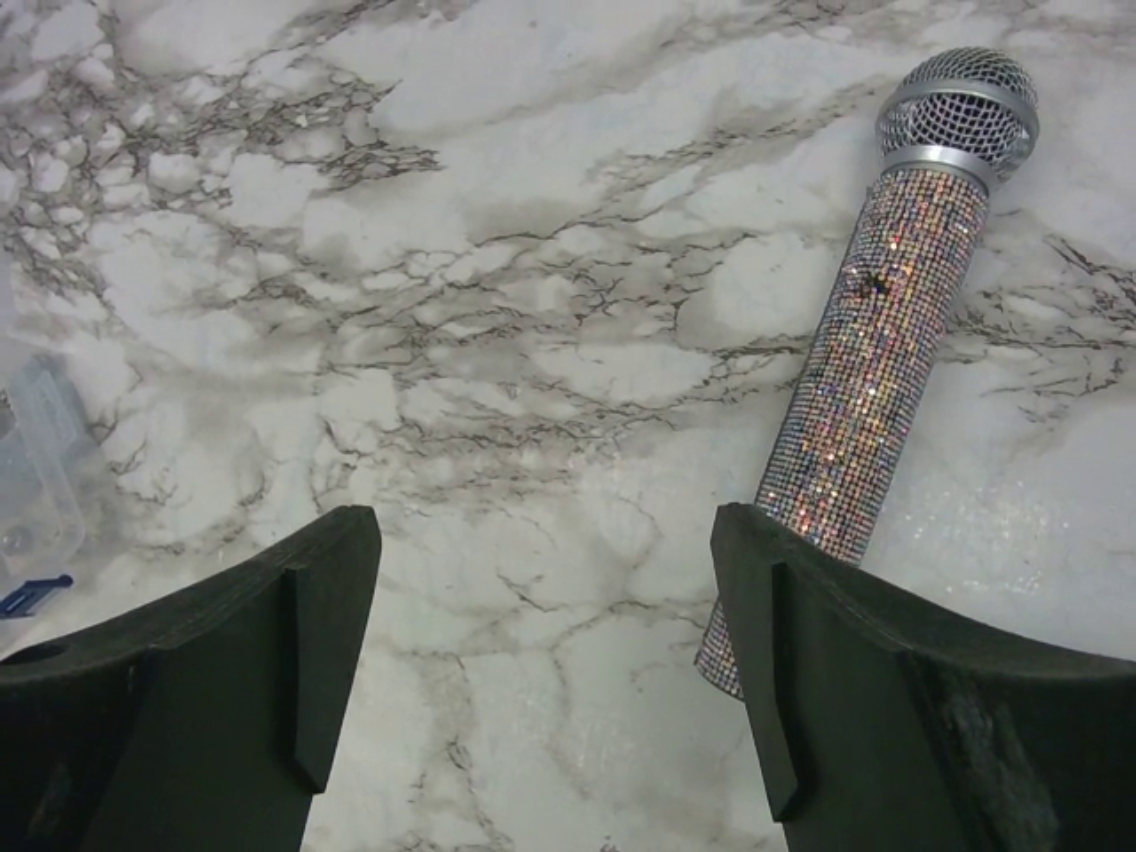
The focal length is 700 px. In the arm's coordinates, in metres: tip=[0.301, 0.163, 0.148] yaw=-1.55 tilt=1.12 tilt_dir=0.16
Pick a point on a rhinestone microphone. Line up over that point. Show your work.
Rhinestone microphone: at (955, 128)
Where the gripper would land: (653, 552)
Gap right in the picture ~ 0.114 m
Gap up in the picture ~ 0.130 m
Picture right, in the arm's axes = (cos(yaw), sin(yaw)) = (cos(-1.55), sin(-1.55)) = (0.021, -1.000)
Picture up, in the arm's axes = (-sin(yaw), cos(yaw)) = (1.000, 0.021)
Move = gap right * picture right + gap up * picture up = 0.114 * (0.021, -1.000) + 0.130 * (1.000, 0.021) = (0.132, -0.111) m
Goal = tip + move = (0.301, 0.163) + (0.132, -0.111) = (0.433, 0.052) m
Length of the move = sqrt(0.132**2 + (-0.111)**2) = 0.172 m
Lined up before moving (within 0.02 m)? 0.172 >= 0.02, so no
